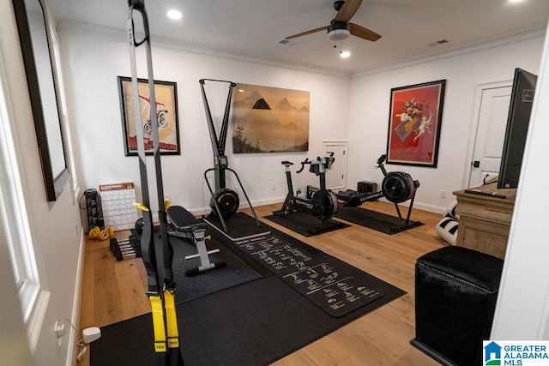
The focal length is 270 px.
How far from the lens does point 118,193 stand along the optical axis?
379 cm

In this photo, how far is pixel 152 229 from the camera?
0.95 meters

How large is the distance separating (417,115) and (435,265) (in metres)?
4.08

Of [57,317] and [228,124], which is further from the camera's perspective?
[228,124]

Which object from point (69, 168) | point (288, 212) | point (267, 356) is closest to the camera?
point (267, 356)

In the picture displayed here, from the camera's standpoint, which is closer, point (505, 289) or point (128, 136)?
point (505, 289)

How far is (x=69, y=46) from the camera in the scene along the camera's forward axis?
3.38 metres

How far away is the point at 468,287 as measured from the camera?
1407mm

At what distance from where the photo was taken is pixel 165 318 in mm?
1016

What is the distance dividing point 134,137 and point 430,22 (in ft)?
13.7

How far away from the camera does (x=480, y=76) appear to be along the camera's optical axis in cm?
408

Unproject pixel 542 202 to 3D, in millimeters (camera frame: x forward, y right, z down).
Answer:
(867, 857, 63)

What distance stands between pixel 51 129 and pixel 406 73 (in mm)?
5316

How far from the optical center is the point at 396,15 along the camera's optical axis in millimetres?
3146

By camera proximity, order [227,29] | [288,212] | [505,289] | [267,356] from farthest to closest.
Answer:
[288,212] > [227,29] > [267,356] > [505,289]

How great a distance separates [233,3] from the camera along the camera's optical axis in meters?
2.87

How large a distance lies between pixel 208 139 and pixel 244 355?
11.5 feet

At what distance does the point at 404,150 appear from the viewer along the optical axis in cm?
516

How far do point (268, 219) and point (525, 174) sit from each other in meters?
3.70

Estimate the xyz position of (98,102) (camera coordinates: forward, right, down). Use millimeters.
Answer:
(3639, -2364, -1082)

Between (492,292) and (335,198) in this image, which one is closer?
(492,292)

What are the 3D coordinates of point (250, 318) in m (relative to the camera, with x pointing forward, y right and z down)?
(1.99, -0.18, 1.00)

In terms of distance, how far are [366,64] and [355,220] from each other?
3.11m
